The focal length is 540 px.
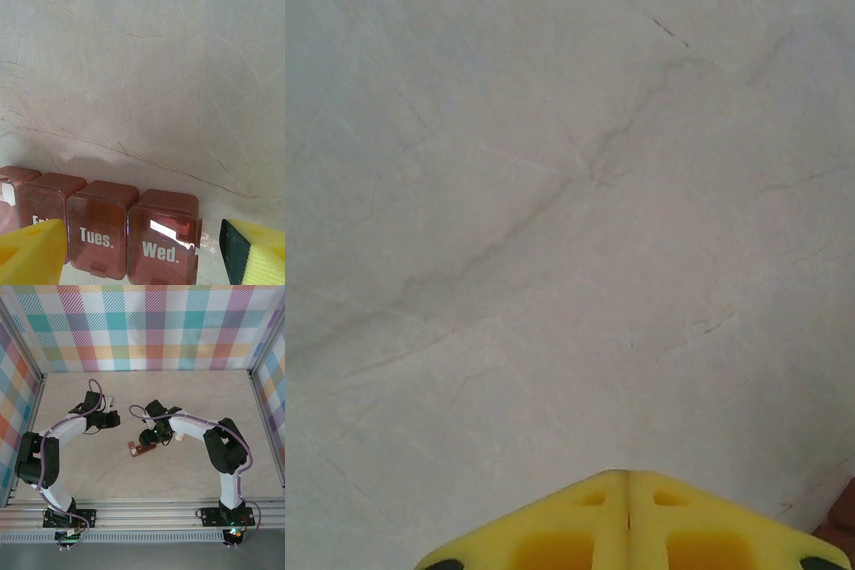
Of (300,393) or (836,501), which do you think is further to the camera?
(836,501)

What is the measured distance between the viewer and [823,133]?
23.2 centimetres

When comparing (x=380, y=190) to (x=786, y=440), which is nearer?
(x=380, y=190)

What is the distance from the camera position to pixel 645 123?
197 mm

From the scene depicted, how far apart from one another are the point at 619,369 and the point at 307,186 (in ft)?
0.355

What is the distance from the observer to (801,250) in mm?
221

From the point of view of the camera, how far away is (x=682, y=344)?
194 millimetres

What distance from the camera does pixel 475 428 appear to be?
0.165m

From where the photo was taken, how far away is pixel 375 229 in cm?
16.0

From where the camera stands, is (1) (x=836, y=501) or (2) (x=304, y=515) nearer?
(2) (x=304, y=515)

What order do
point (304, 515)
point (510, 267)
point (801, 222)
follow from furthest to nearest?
point (801, 222) → point (510, 267) → point (304, 515)

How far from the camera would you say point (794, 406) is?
0.212m

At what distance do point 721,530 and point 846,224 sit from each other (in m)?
0.207

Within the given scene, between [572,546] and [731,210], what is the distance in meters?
0.167

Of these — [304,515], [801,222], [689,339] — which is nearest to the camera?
[304,515]

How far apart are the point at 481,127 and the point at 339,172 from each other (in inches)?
1.73

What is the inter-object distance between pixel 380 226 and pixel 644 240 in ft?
0.283

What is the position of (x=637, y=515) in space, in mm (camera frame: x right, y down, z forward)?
(9, 30, 68)

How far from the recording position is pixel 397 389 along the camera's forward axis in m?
0.158

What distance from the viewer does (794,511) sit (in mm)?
208

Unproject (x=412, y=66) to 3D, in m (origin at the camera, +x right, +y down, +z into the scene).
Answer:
(-0.046, -0.065, 0.168)

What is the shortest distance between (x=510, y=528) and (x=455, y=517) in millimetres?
103

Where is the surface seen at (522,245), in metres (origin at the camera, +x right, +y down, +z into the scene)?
(-0.014, -0.012, 0.176)
